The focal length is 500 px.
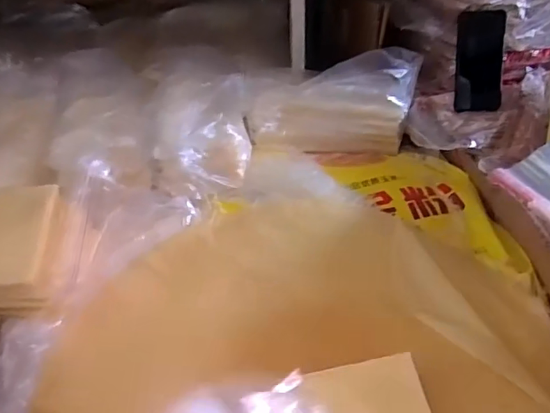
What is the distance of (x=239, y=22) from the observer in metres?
1.128

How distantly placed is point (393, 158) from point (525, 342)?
1.343 ft

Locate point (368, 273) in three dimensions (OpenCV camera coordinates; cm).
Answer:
(12.4, 8.8, 66.3)

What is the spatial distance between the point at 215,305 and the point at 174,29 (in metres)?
0.674

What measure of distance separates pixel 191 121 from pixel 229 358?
338 mm

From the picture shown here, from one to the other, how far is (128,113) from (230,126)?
0.150m

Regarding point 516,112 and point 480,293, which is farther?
point 516,112

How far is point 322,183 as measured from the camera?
0.771 metres

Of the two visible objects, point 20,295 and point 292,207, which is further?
point 292,207

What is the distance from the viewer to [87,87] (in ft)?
2.716

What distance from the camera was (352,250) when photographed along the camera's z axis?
2.267ft

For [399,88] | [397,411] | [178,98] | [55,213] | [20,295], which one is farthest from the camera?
[399,88]

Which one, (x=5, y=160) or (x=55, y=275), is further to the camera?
(x=5, y=160)

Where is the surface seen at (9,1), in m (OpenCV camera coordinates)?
(-0.613, -0.474, 1.183)

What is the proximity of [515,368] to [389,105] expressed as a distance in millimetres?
453

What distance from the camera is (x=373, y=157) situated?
2.911 feet

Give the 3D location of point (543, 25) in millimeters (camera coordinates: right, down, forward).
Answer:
(445, -301, 824)

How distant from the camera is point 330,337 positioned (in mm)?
618

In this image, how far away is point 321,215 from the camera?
0.736 m

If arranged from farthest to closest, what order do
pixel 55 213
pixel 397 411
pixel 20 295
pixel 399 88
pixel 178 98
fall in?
1. pixel 399 88
2. pixel 178 98
3. pixel 55 213
4. pixel 20 295
5. pixel 397 411

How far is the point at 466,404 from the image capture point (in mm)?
537

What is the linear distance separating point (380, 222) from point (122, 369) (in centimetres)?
39.0

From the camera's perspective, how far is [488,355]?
540 millimetres
